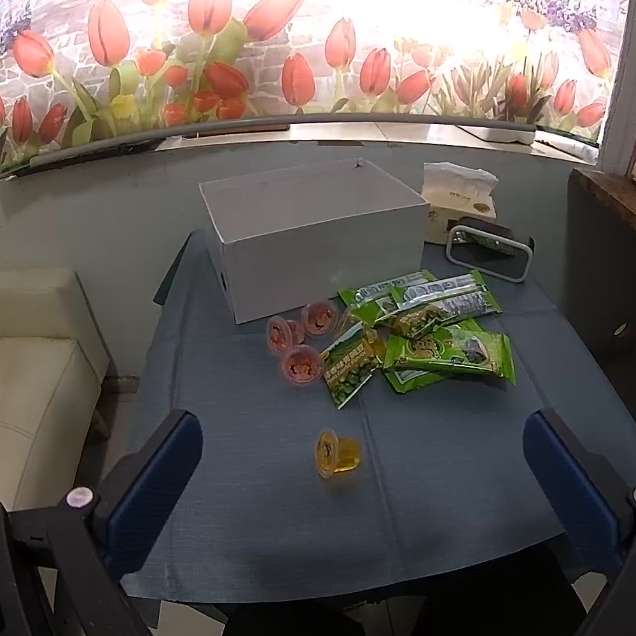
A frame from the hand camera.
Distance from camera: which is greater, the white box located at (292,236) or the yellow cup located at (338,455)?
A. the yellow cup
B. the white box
B.
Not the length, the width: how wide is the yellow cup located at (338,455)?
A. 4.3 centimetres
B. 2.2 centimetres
A.
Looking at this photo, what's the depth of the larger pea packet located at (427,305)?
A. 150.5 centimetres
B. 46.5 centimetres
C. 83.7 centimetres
B.
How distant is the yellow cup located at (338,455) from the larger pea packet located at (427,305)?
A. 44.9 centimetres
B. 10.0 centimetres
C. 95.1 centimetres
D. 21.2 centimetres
D.
